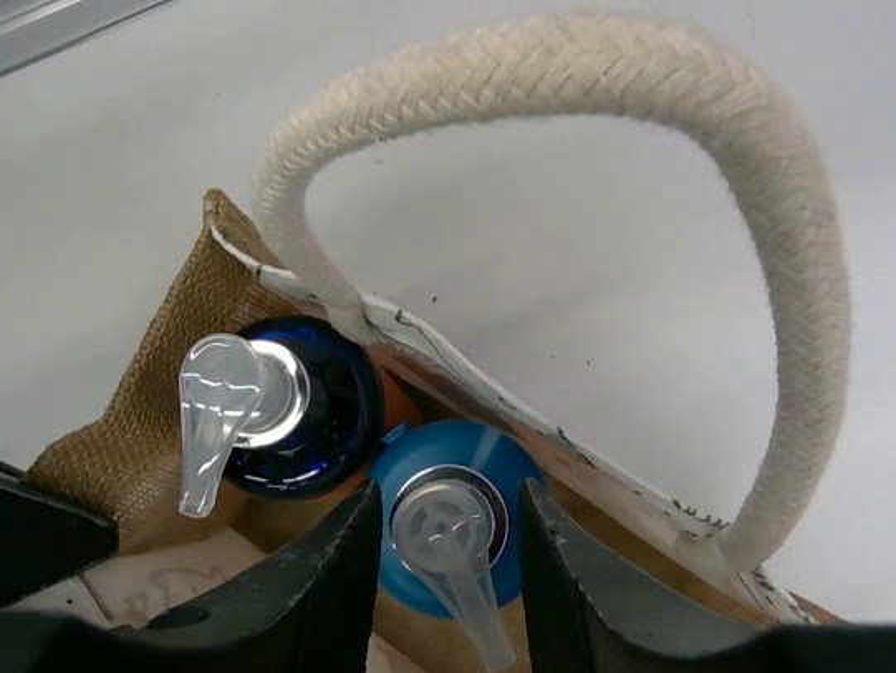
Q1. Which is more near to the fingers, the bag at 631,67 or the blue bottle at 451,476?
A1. It's the blue bottle.

